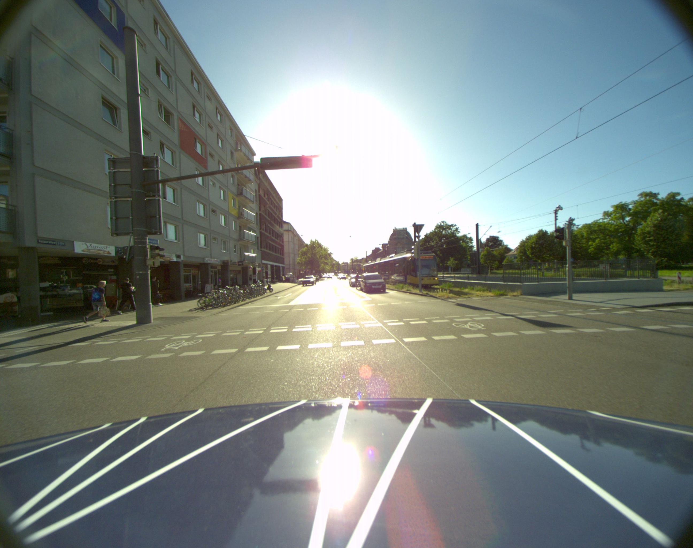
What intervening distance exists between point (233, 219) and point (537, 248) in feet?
152

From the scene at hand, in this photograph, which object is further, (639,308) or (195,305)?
(195,305)

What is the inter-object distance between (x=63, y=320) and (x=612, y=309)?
22868 millimetres

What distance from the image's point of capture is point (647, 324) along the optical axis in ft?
21.6

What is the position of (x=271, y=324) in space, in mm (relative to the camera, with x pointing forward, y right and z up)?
(9104, -2860, -1788)

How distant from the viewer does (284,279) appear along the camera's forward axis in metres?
56.9

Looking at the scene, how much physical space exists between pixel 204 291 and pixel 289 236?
51.3 m

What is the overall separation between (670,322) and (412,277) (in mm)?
14382

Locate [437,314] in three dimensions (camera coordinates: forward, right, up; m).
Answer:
(9.11, 3.34, -1.41)

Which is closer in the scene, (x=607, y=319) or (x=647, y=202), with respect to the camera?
(x=607, y=319)

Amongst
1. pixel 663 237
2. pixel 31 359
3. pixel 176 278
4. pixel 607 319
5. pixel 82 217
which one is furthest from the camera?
pixel 663 237

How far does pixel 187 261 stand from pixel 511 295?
23.0m

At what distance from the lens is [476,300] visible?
12478 mm

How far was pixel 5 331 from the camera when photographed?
30.2 ft

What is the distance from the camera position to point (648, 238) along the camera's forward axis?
85.1 ft

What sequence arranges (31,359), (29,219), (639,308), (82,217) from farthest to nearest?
(82,217), (29,219), (639,308), (31,359)

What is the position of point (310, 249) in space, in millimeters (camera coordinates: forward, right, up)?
(72297, -11138, 8122)

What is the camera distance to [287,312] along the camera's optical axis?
11922mm

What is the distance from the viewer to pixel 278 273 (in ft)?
178

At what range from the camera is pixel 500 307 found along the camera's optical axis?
33.5 feet

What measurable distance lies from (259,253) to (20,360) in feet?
112

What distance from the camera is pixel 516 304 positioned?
417 inches

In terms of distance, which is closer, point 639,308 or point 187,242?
point 639,308
